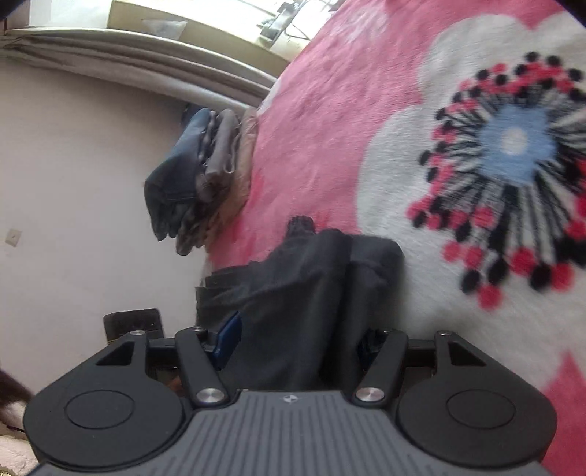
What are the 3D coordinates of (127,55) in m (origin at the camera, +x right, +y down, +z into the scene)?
(-0.922, -1.093, 1.014)

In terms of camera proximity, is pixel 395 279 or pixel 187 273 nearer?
pixel 395 279

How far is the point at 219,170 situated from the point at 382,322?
1.228ft

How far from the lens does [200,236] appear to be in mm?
541

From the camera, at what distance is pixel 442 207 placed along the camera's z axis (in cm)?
12.1

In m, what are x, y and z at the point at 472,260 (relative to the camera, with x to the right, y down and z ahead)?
(0.078, 0.004, 0.100)

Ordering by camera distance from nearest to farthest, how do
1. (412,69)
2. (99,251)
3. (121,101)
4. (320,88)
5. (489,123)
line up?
(489,123), (412,69), (320,88), (99,251), (121,101)

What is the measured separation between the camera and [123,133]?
3.940ft

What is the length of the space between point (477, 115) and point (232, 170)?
0.393 metres

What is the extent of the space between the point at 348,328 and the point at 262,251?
214 millimetres

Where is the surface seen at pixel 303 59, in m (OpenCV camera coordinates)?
(0.020, -0.357, 0.417)

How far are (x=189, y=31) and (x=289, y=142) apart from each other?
1670mm

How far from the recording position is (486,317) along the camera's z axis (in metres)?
0.087

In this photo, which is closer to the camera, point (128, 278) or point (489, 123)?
point (489, 123)

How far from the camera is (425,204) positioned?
0.132m

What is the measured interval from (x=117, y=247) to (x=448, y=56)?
130.7cm

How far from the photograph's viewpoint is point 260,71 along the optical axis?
132.6 cm

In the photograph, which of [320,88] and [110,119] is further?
[110,119]

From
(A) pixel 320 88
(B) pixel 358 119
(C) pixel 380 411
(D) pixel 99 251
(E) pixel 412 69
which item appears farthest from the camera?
(D) pixel 99 251

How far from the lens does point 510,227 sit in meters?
0.086

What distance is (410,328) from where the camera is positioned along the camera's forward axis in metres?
0.119

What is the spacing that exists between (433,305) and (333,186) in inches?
5.37

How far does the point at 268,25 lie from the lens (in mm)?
1428
